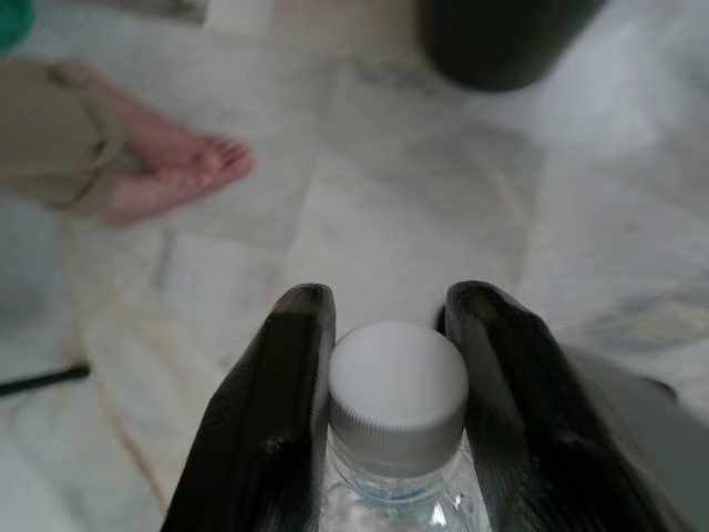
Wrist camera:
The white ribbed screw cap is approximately 24 mm in width.
